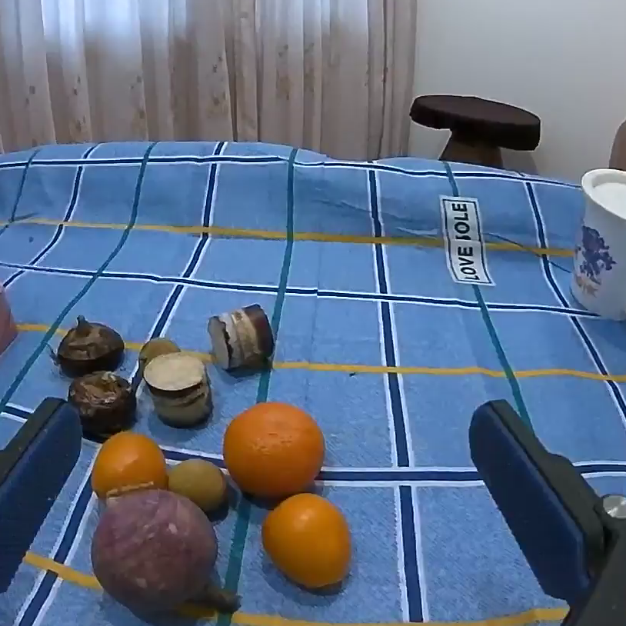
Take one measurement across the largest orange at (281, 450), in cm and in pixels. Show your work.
Actual span ≈ 4.5 cm
Edge pixels: (223, 450), (324, 450)
Apparent span = 324 − 223 = 101 px
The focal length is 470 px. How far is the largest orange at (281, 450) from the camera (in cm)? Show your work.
Depth = focal length × actual span / apparent span = 470 × 4.5 / 101 = 20.9 cm
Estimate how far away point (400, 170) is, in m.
0.42
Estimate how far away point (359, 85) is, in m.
2.03
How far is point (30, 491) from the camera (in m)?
0.08
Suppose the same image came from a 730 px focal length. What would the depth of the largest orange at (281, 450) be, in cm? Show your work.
Depth = focal length × actual span / apparent span = 730 × 4.5 / 101 = 32.5 cm
